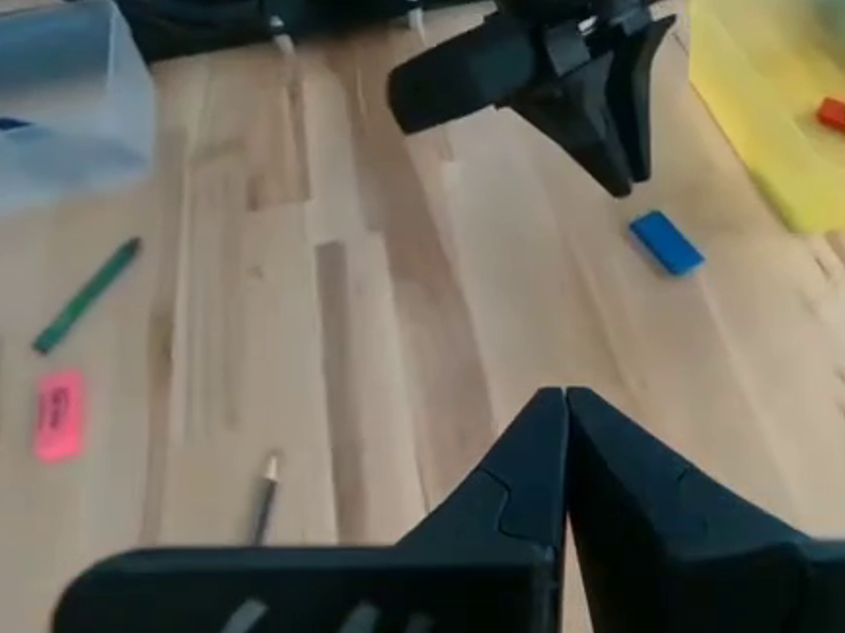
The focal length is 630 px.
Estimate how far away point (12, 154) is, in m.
0.40
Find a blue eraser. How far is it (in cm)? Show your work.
Location: (657, 232)
Edge pixels: (643, 217), (690, 269)
Size in pixels = sqrt((690 - 643)^2 + (269 - 217)^2) = 70 px
Actual size ≈ 4.5 cm
Depth = focal length * actual size / size in pixels = 630 * 4.5 / 70 = 40.5 cm
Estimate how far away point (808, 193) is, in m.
0.36
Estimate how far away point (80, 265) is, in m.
0.41
